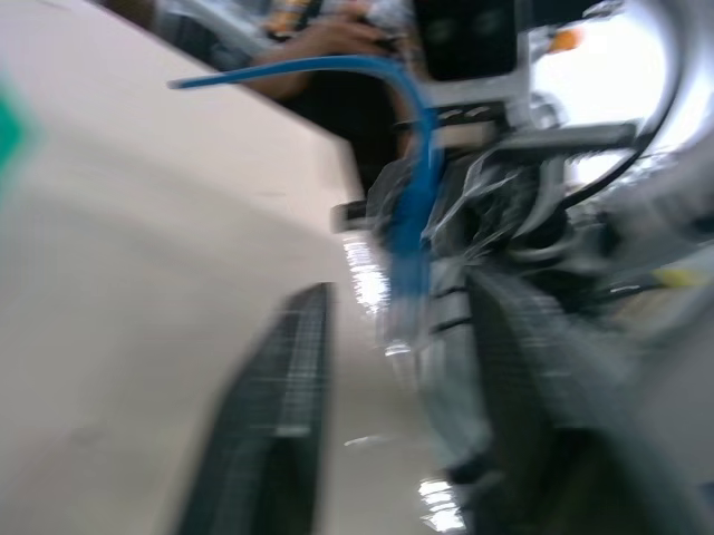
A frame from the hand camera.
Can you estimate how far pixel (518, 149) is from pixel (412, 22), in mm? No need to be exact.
63 millimetres
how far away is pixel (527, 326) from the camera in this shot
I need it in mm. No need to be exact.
73 millimetres
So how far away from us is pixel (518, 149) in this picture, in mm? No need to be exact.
161 millimetres
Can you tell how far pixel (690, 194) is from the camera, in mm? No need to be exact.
271 millimetres
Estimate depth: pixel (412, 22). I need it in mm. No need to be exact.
166 millimetres
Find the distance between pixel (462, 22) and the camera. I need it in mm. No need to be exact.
160 millimetres
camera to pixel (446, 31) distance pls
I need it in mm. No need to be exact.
163 millimetres
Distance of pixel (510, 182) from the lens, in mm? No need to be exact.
166 millimetres
